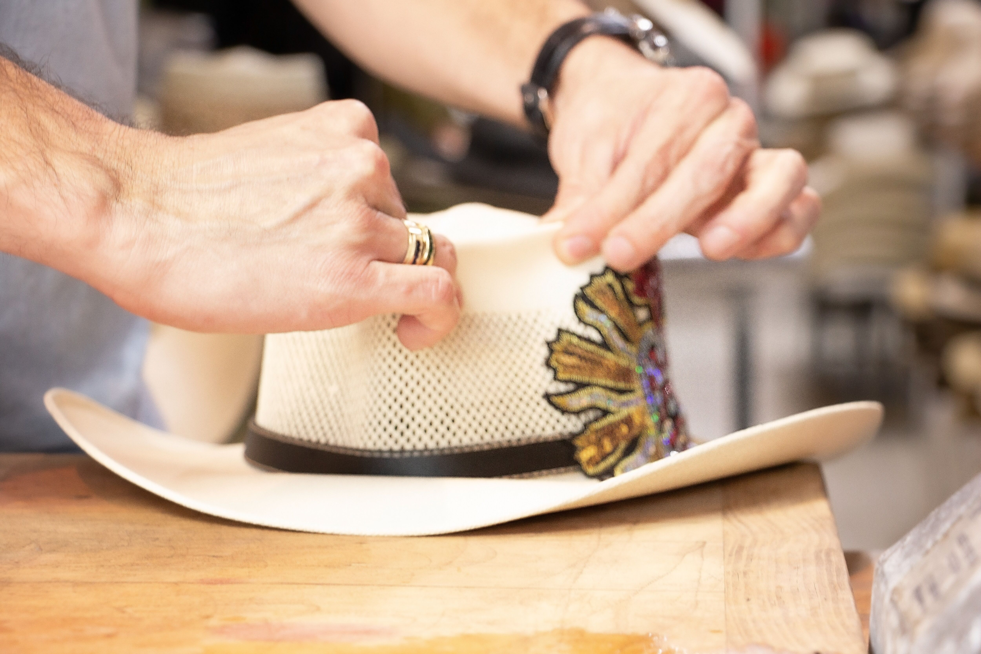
Operator: Distance from the black wristwatch at (x=568, y=40) to pixel (x=51, y=222)?
Robot: 314 millimeters
Operator: How far from the camera would you say the black wristwatch is?
Robot: 765 millimeters
Operator: How far is the cream cowboy hat at (x=463, y=411) from the black leather hat band at (x=407, y=460)?
Robot: 33 millimeters
Operator: Compute the norm of the vector from the hat brim at (x=421, y=494) to pixel (x=630, y=182).
Robot: 180 millimeters
